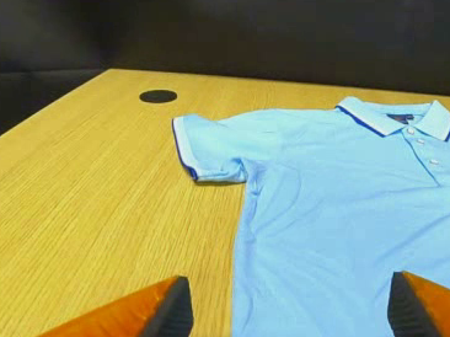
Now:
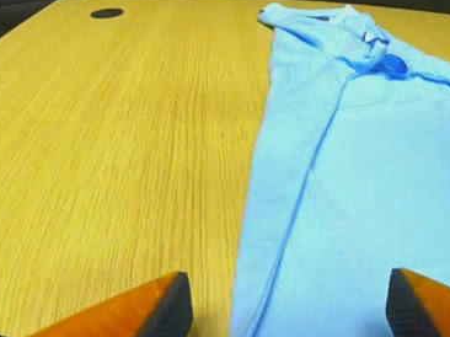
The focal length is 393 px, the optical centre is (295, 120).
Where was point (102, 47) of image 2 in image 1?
[145, 144]
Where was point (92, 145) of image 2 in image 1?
hidden
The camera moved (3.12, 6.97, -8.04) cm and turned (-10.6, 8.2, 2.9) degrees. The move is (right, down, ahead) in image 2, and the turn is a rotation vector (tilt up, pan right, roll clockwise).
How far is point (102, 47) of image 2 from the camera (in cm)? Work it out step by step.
Same point in image 1: (145, 144)
Lens distortion: too large to triangulate
Depth ~ 43.3 cm
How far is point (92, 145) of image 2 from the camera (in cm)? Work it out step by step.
Same point in image 1: hidden, so can't triangulate
Depth ~ 26.5 cm
